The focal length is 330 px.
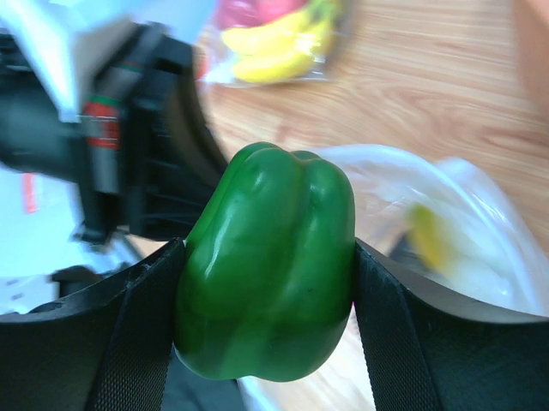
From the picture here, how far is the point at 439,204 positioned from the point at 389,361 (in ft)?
0.830

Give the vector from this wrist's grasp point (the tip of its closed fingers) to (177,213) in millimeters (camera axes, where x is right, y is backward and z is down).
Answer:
(-50, -32, -15)

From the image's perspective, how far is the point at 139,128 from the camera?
131mm

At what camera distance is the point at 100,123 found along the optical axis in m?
0.118

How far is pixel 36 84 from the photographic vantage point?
0.137m

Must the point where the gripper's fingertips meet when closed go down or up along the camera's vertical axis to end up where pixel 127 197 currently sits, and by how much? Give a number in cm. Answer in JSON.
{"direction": "up", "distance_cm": 2.4}

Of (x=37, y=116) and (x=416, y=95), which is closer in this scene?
(x=37, y=116)

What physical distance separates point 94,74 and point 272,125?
1.205 ft

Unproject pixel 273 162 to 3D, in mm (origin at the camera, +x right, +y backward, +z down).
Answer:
(1, -113, -14)

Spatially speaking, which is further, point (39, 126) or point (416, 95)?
point (416, 95)

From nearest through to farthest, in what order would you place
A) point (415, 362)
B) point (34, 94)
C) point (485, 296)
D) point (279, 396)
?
1. point (415, 362)
2. point (34, 94)
3. point (485, 296)
4. point (279, 396)

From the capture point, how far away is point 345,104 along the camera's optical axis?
412 mm

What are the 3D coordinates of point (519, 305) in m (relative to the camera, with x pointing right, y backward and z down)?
(0.201, -0.264, 0.082)

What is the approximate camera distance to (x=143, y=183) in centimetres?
15.6

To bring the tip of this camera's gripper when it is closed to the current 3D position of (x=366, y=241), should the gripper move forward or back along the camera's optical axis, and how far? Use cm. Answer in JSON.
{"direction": "forward", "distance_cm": 20.1}

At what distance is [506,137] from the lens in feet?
0.990

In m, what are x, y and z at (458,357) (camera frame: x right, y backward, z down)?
(0.036, -0.063, 0.029)

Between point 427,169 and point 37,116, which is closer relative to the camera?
point 37,116

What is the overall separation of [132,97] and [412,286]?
114 mm

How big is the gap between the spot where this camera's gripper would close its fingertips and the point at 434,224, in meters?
0.220

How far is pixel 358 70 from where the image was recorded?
1.358 feet

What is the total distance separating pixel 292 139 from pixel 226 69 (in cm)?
16.0

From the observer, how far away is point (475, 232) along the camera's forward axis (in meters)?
0.286

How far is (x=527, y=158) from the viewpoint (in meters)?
0.288

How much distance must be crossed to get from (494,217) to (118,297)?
30.6 centimetres

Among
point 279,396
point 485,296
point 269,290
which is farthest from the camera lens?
point 279,396

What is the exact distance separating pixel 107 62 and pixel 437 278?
0.302m
